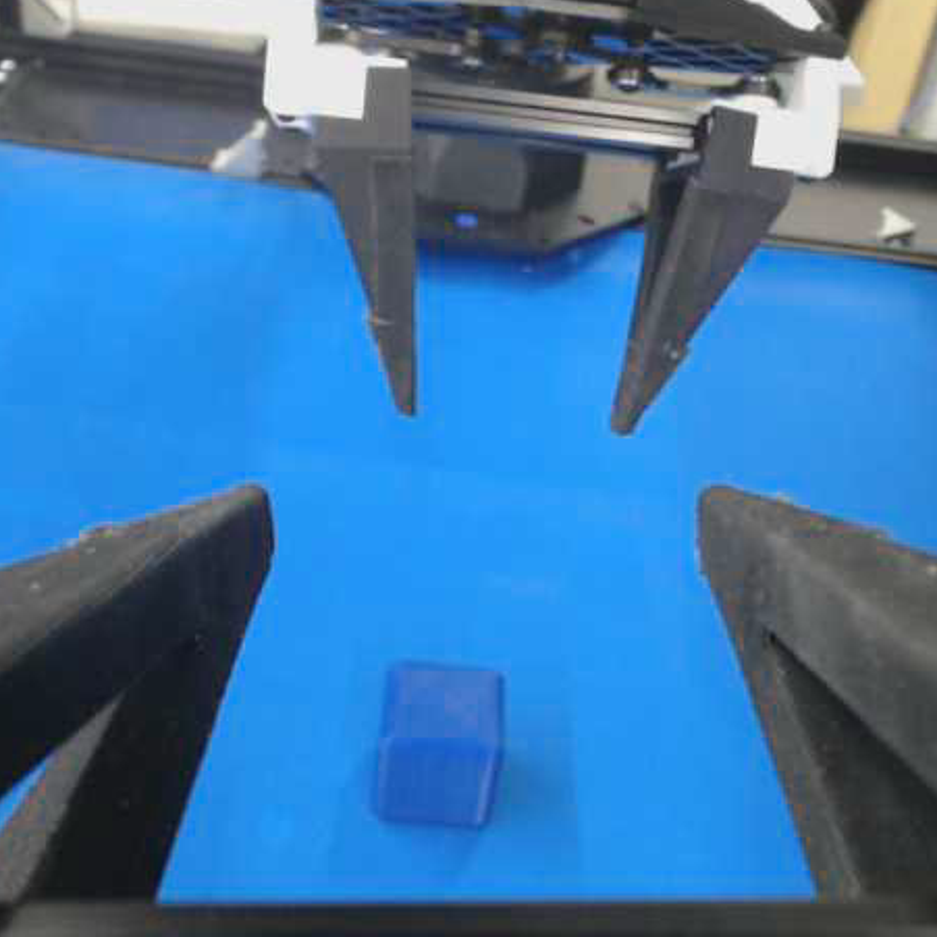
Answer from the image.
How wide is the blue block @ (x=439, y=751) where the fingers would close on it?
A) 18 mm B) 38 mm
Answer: B
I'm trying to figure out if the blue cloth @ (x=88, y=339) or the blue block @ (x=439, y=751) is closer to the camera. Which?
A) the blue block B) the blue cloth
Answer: A
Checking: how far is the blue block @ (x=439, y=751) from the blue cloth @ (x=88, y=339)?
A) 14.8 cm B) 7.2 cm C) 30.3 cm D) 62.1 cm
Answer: C
